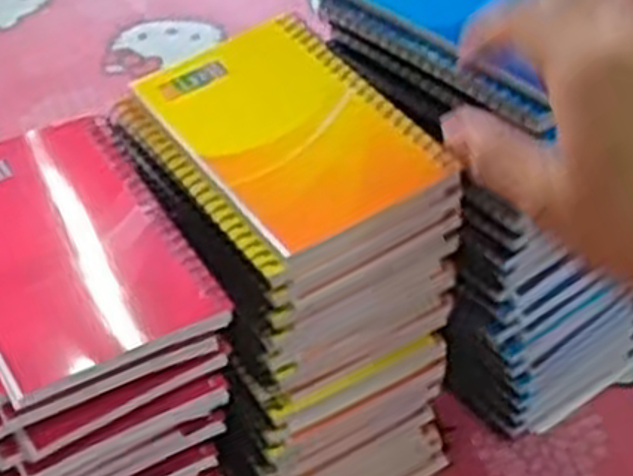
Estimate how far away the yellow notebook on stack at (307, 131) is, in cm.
47.3
